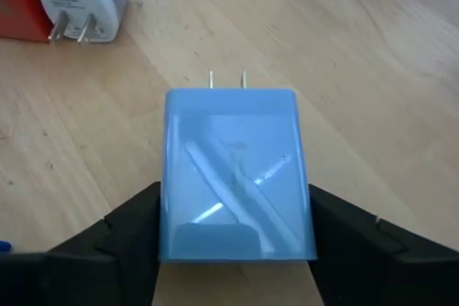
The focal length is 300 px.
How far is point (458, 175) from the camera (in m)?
0.122
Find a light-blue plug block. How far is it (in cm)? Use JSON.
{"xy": [233, 174], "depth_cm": 8.8}
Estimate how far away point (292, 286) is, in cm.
10.3
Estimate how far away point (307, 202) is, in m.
0.087
